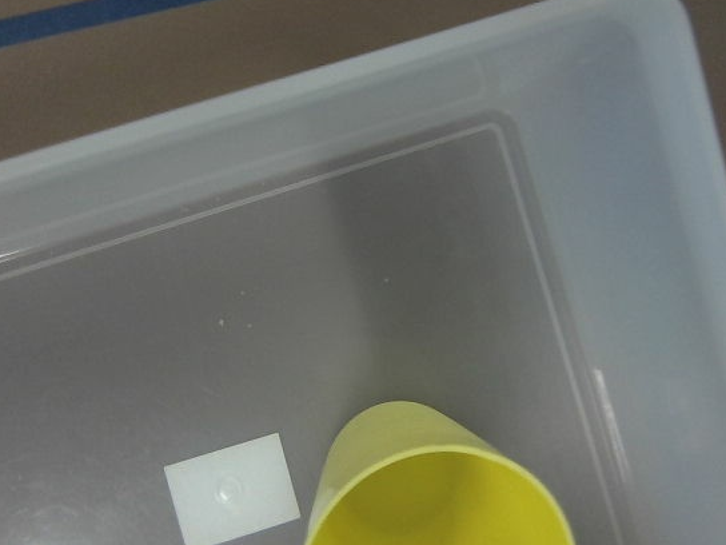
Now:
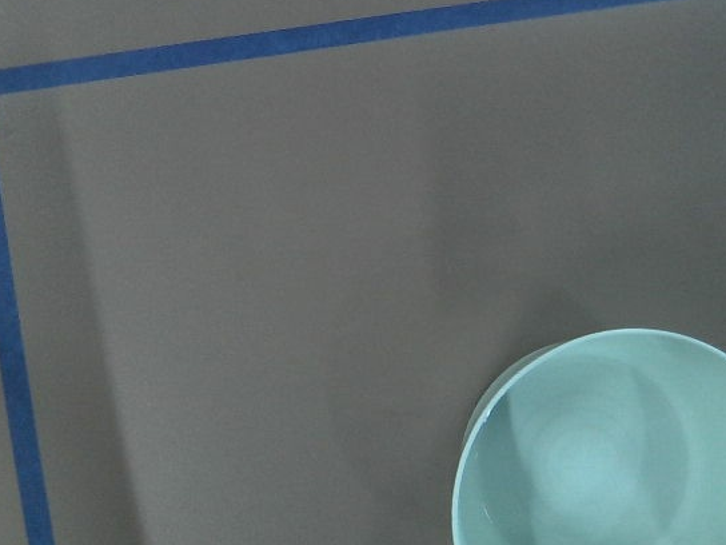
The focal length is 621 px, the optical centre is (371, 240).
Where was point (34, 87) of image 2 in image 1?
out of view
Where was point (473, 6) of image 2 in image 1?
out of view
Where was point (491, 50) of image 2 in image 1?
out of view
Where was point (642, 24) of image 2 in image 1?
out of view
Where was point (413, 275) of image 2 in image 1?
out of view
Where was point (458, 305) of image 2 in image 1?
out of view
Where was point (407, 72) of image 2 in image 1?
out of view
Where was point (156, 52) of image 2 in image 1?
out of view
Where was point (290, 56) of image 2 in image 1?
out of view
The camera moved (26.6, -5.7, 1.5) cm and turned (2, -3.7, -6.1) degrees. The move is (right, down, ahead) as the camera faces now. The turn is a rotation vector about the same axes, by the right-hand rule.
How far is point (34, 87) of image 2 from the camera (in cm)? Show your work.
Same point in image 1: out of view, so can't triangulate
Depth by eye ≈ 23.8 cm
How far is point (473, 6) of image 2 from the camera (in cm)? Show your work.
Same point in image 1: out of view, so can't triangulate
Depth by eye ≈ 24.7 cm
